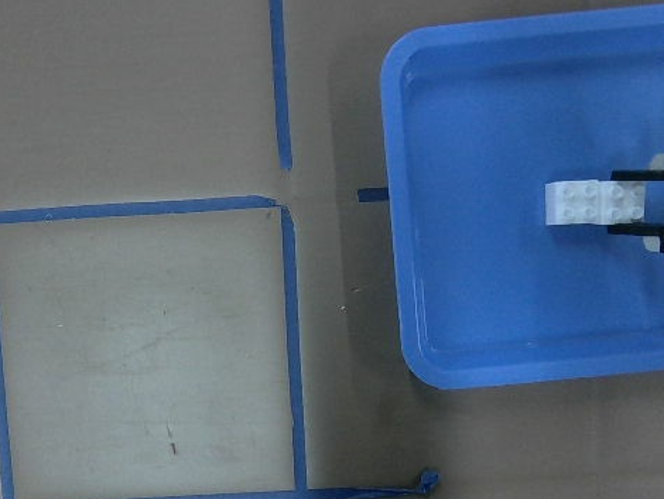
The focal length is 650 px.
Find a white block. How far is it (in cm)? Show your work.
Location: (589, 201)
Endpoints: (546, 202), (643, 202)
Apparent span = 643 - 546 = 97 px
True span ≈ 7.1 cm
Depth = focal length * true span / apparent span = 650 * 7.1 / 97 = 47.6 cm
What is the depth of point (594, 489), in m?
0.53
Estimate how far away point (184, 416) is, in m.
0.54
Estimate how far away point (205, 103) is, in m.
0.51
